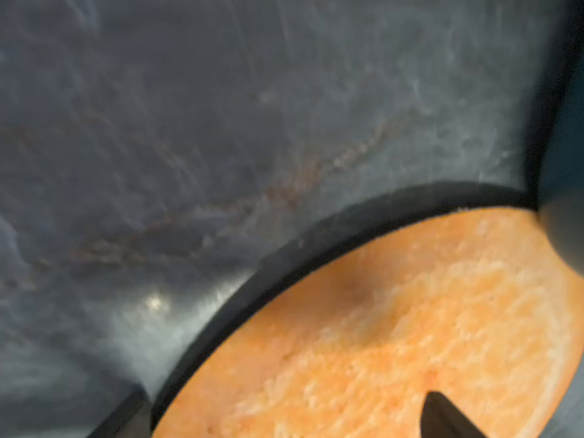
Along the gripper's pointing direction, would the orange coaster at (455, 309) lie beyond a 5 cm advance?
No
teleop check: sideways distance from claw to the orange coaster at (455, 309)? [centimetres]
Right by 5.9 cm
